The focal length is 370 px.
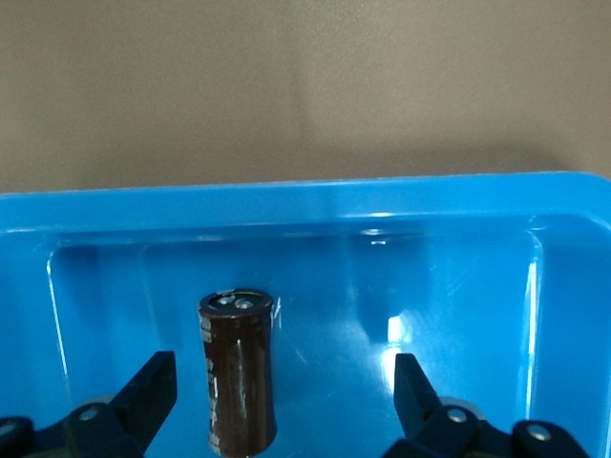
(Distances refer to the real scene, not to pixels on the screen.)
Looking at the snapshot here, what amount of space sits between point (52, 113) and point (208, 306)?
0.104 meters

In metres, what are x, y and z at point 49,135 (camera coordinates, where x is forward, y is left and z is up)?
(0.154, 0.109, 0.041)

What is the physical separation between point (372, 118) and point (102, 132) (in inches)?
4.42

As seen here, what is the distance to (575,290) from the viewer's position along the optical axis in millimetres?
146

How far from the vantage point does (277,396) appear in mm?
172

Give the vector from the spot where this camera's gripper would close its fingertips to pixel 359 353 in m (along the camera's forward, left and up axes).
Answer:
(0.003, -0.033, 0.008)

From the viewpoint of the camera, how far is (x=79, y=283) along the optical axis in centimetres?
16.1

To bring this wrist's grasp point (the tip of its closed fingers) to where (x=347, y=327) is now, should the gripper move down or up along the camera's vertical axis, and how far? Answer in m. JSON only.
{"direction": "up", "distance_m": 0.020}

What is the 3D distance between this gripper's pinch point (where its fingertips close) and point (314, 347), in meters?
0.017

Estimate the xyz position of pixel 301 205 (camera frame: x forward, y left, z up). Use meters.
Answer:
(0.125, 0.002, 0.009)

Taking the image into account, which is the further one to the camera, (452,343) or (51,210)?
(452,343)

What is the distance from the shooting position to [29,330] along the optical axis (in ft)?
0.509

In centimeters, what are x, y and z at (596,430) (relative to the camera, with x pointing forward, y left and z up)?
(14.4, -11.2, -7.7)

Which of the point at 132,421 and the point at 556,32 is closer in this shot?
the point at 132,421

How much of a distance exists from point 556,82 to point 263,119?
11.9 centimetres

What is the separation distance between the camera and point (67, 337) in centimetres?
16.5

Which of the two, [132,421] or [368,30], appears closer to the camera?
[132,421]

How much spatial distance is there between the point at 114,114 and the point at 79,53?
26 mm

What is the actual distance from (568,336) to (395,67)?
131 millimetres

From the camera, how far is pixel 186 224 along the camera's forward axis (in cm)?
12.7

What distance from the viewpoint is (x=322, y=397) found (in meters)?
0.172

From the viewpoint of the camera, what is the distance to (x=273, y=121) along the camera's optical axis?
151 mm

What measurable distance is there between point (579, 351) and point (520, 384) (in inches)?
1.31

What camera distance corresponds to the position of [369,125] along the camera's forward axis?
0.496ft

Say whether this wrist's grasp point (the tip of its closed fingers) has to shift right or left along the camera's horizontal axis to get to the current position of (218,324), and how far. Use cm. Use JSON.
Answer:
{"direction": "left", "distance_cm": 2.3}
